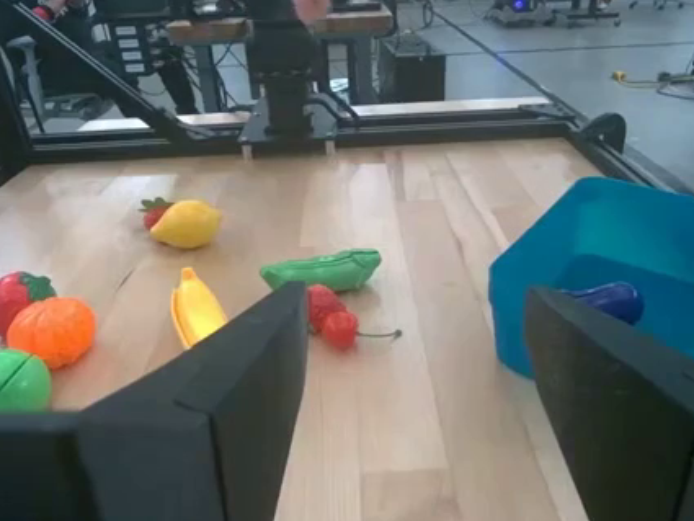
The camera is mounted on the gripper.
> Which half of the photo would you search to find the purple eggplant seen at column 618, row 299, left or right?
right
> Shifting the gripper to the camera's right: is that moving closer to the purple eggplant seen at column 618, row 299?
yes
